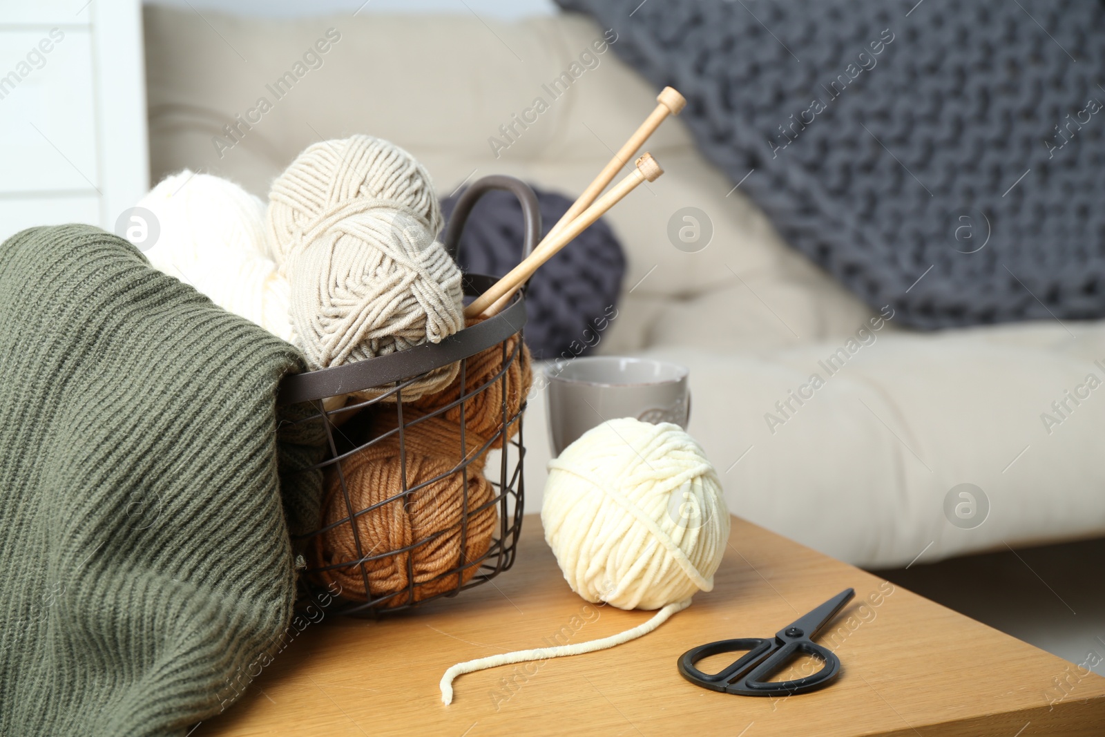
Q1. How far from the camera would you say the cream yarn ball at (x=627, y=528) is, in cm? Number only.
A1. 78.9

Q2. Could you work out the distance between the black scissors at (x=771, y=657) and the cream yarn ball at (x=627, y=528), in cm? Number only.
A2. 10.9

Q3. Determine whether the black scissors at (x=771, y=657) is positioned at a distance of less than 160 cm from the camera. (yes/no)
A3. yes

